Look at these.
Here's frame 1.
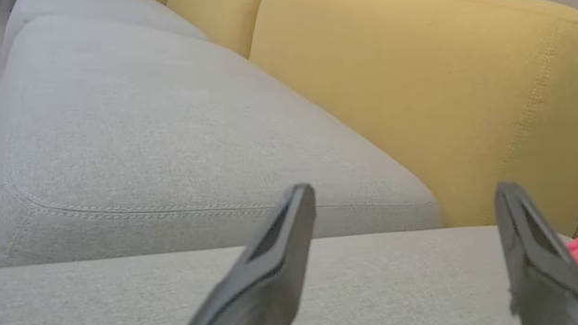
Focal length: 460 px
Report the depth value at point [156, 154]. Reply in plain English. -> Looks like 0.549 m.
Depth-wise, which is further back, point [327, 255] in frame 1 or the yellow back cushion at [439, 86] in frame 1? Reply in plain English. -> The yellow back cushion at [439, 86] in frame 1 is further away.
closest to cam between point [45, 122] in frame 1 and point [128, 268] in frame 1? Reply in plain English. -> Point [128, 268] in frame 1 is the nearer one.
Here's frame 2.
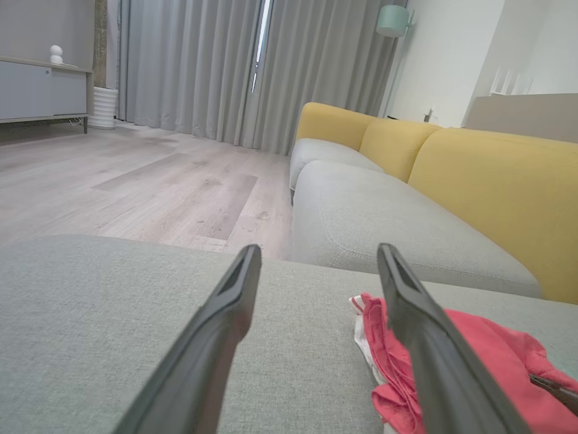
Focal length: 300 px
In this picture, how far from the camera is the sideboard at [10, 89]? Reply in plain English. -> 1.761 m or so.
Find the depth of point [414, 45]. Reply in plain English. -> That's 2.725 m.
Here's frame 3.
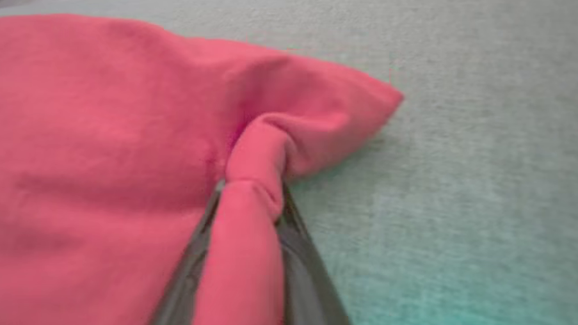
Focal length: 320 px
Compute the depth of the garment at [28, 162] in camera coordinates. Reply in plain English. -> Estimated at 0.088 m.
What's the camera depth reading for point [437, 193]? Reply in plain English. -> That's 0.095 m.
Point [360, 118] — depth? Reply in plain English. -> 0.100 m, roughly.
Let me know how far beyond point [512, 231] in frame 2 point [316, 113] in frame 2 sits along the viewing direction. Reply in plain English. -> About 1.875 m further away.
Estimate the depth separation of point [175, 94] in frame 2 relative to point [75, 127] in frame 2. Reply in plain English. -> 0.747 m farther.
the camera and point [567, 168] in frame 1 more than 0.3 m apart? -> yes
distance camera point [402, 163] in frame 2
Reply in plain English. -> Looks like 1.689 m.
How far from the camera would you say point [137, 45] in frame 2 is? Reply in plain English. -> It's 3.276 m away.
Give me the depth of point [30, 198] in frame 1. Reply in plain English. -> Estimated at 0.472 m.
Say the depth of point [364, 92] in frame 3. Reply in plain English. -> About 0.102 m.
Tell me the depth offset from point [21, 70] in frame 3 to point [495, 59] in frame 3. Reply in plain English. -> 0.030 m behind.
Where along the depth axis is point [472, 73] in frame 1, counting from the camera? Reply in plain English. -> About 0.693 m.
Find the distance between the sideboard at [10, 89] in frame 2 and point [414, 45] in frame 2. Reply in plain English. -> approx 3.073 m
